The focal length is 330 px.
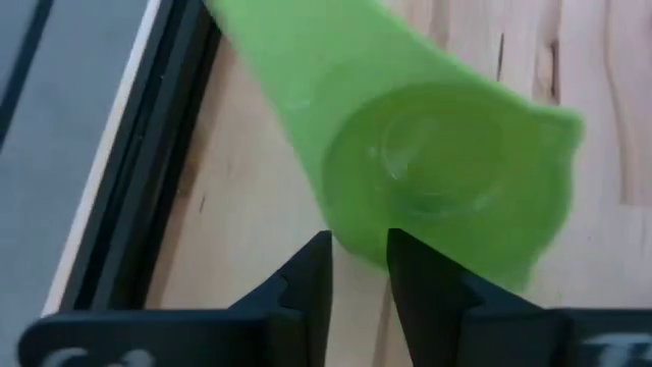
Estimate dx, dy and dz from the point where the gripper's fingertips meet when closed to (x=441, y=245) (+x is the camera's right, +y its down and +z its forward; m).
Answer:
(0.031, 0.003, 0.010)

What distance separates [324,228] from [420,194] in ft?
0.129

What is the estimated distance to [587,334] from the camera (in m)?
0.035

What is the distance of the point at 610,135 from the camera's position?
4.71 inches

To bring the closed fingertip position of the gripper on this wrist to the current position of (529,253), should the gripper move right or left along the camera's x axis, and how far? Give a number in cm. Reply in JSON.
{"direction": "right", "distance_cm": 6.1}

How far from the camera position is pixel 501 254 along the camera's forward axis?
0.118 m

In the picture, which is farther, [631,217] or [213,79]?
[213,79]

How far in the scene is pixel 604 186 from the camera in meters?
0.116

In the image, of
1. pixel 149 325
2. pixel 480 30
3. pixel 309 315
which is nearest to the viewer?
pixel 149 325

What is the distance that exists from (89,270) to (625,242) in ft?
0.625

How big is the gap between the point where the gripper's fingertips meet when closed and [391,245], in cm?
1.4

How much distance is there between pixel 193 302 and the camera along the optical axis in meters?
0.130

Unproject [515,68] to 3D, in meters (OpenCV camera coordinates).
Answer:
(0.076, -0.047, 0.132)

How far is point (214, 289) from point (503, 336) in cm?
11.0

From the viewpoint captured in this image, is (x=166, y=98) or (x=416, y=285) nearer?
(x=416, y=285)

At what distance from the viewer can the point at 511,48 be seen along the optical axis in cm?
13.4

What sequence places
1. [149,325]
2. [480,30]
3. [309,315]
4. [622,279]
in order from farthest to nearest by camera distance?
[480,30]
[622,279]
[309,315]
[149,325]

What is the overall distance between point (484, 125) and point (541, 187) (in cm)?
3.1

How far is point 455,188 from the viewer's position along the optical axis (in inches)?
4.89

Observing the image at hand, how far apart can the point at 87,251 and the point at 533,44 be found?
0.636 ft

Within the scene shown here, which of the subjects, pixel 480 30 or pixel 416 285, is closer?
pixel 416 285

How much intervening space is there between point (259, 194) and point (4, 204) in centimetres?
13.3

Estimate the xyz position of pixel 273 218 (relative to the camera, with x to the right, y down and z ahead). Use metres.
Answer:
(-0.022, 0.014, 0.133)

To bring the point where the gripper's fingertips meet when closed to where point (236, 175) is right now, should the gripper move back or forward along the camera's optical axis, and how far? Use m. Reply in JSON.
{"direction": "forward", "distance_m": 0.031}

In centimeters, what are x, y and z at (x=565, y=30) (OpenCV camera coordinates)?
(9.6, -6.3, 13.2)

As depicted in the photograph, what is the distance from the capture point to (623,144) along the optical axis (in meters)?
0.118

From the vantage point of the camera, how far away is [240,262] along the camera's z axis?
0.131 meters
